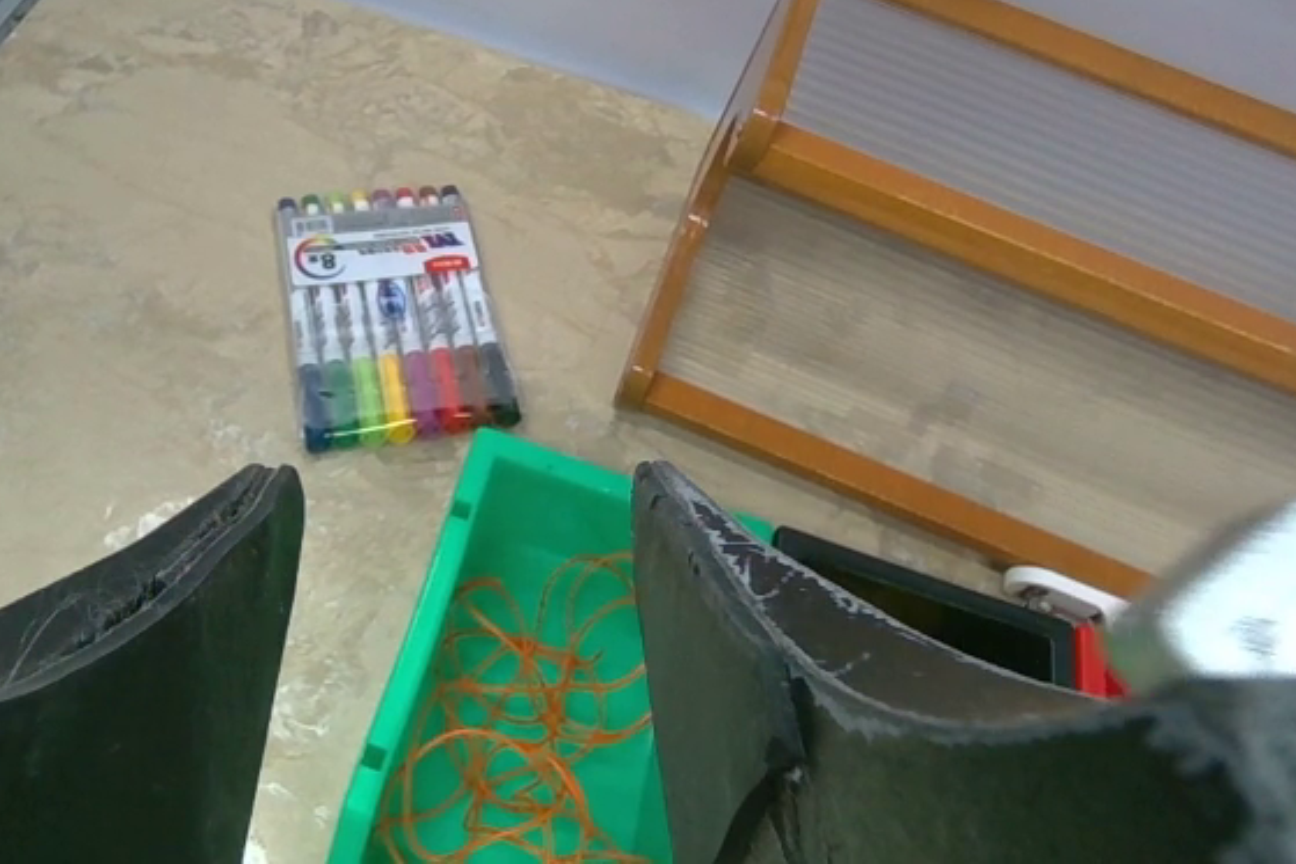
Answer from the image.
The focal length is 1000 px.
Quick check: the marker pack wider than 42 millimetres? Answer yes or no. Yes.
